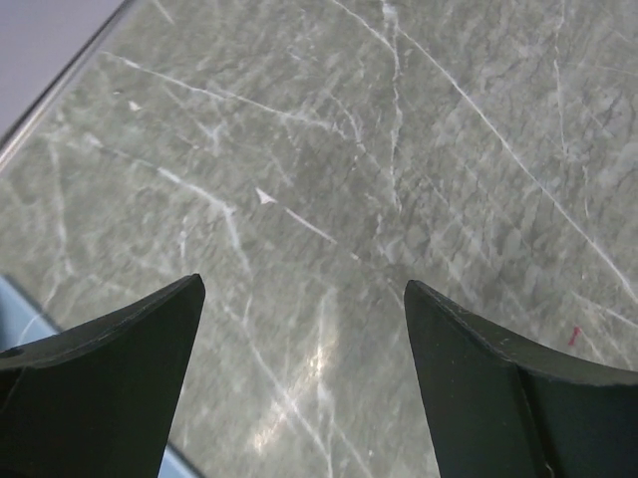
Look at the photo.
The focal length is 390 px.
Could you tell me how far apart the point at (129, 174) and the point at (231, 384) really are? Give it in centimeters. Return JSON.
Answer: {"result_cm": 24.6}
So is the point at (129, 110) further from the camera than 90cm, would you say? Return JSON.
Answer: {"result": false}
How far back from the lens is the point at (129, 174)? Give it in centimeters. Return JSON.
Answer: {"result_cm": 41.7}
